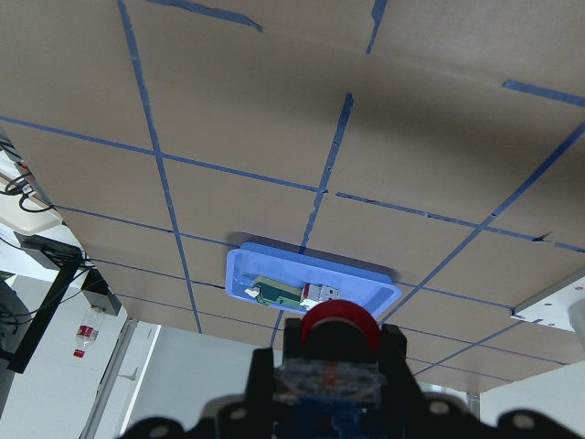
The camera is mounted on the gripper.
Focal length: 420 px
viewer distance to point (405, 169) ... 540 mm.
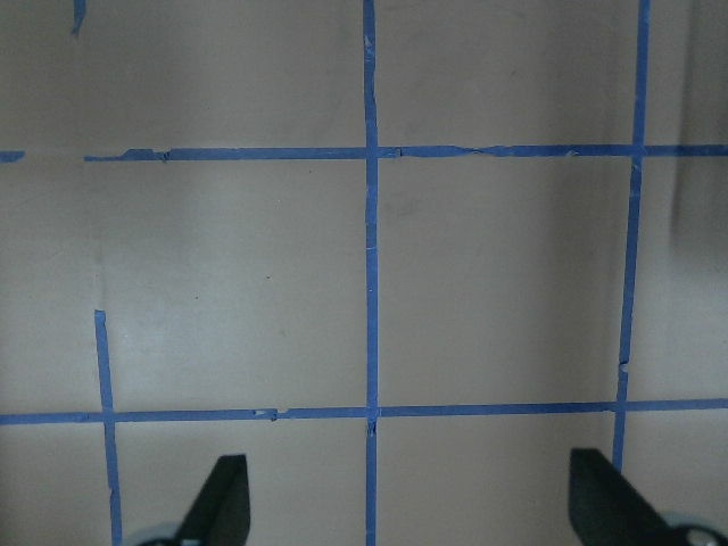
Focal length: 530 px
viewer distance to point (220, 507) ... 118 mm.
